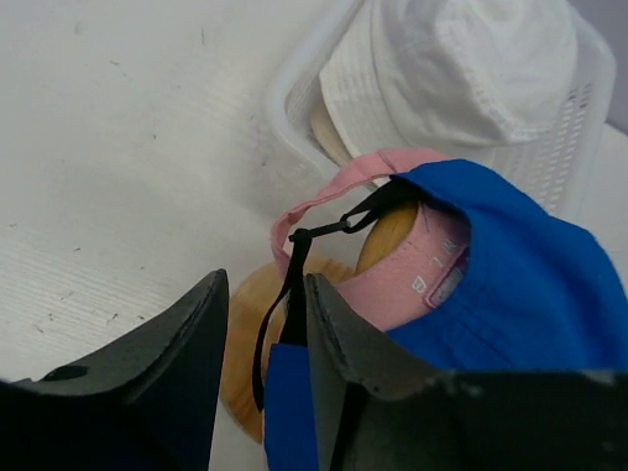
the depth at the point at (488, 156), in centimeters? 44.9
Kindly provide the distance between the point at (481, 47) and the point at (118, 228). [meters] 0.303
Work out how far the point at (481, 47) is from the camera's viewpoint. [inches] 14.2
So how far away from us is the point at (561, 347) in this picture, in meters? 0.175
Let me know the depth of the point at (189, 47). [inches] 17.0
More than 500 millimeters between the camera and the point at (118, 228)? no
